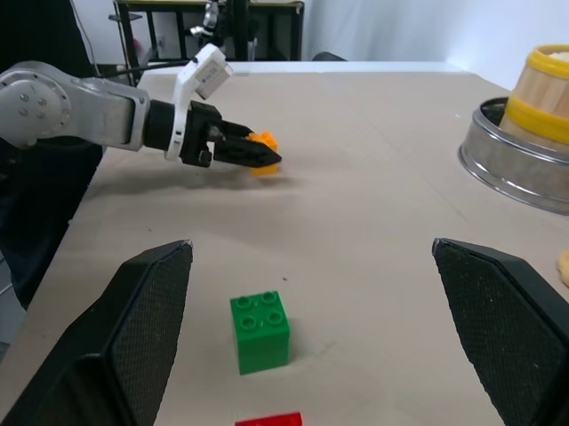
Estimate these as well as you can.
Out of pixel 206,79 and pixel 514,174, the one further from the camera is pixel 514,174.
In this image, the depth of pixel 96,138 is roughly 32.2 cm.
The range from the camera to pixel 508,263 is 7.5 cm.
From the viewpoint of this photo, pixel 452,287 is 9.2 cm away.
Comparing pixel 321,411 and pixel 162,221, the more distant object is pixel 162,221.
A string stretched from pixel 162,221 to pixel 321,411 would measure 21.1 cm.
